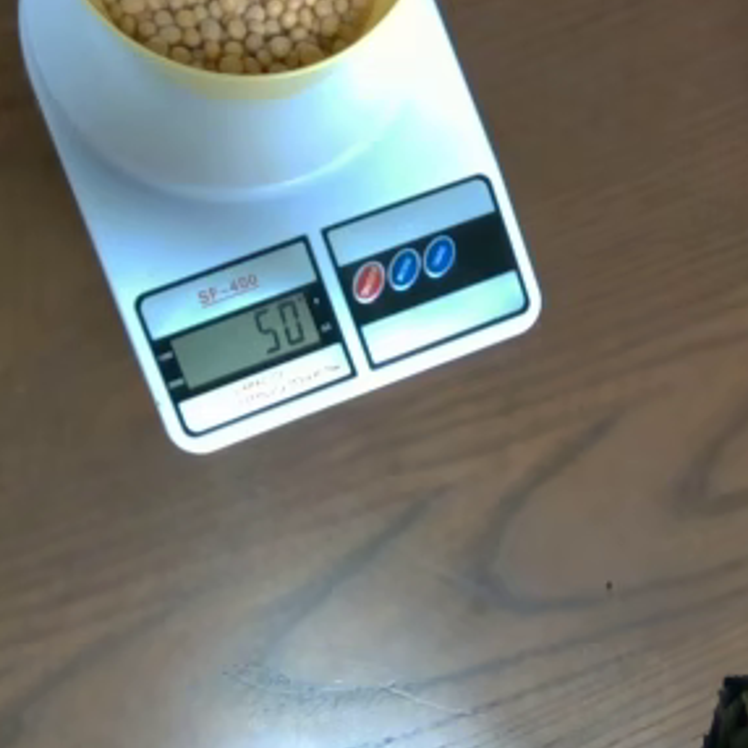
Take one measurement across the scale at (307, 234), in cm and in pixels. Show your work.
Real size ≈ 15.1 cm
Edge pixels: (86, 226), (465, 81)
Apparent size = sqrt((465 - 86)^2 + (226 - 81)^2) = 406 px
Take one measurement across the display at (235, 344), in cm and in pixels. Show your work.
Real size ≈ 5.0 cm
Edge pixels: (181, 364), (309, 317)
Apparent size = sqrt((309 - 181)^2 + (364 - 317)^2) = 136 px
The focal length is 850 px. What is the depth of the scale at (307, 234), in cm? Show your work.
Distance from the camera = focal length * real size / apparent size = 850 * 15.1 / 406 = 31.6 cm
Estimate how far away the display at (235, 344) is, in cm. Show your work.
Distance from the camera = focal length * real size / apparent size = 850 * 5.0 / 136 = 31.2 cm
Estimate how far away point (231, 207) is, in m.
0.308
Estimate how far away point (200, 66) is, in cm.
28.0
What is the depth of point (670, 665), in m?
0.346
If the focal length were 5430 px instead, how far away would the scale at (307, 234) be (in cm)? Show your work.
Distance from the camera = focal length * real size / apparent size = 5430 * 15.1 / 406 = 202.0 cm
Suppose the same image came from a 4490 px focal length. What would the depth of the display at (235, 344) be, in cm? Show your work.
Distance from the camera = focal length * real size / apparent size = 4490 * 5.0 / 136 = 165.1 cm
